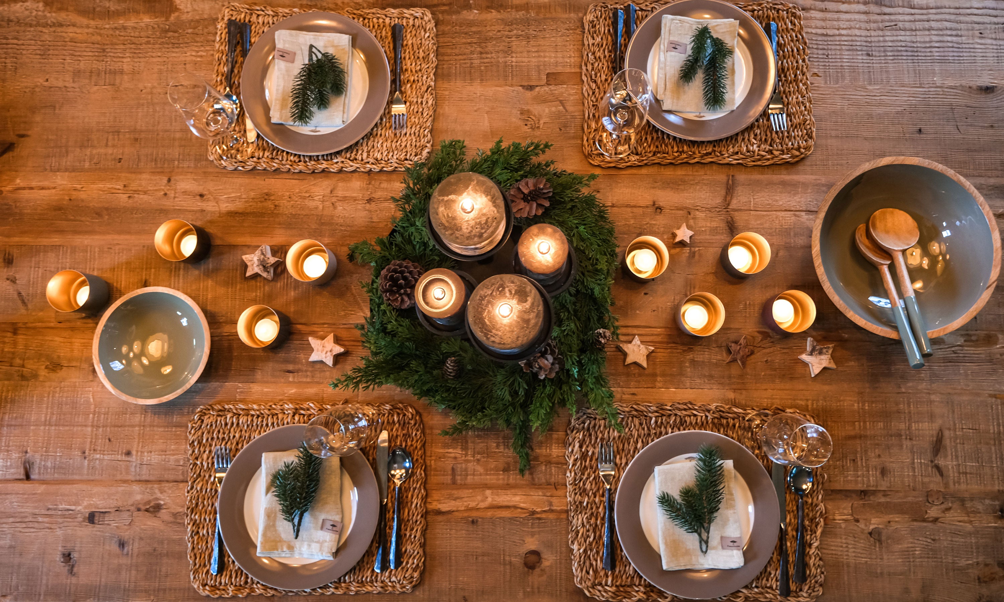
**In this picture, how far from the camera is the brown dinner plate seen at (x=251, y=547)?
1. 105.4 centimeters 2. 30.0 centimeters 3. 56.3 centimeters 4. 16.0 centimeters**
1. 105.4 centimeters

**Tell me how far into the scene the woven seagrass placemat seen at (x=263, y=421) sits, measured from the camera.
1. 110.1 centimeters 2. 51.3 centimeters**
1. 110.1 centimeters

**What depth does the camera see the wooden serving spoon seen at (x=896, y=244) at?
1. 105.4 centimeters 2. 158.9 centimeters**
1. 105.4 centimeters

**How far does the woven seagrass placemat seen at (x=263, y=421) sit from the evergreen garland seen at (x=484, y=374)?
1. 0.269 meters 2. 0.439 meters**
2. 0.439 meters

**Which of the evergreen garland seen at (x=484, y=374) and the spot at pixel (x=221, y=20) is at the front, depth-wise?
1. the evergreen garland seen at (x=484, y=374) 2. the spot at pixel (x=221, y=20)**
1. the evergreen garland seen at (x=484, y=374)

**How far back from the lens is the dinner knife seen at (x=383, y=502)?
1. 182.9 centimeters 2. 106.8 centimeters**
2. 106.8 centimeters

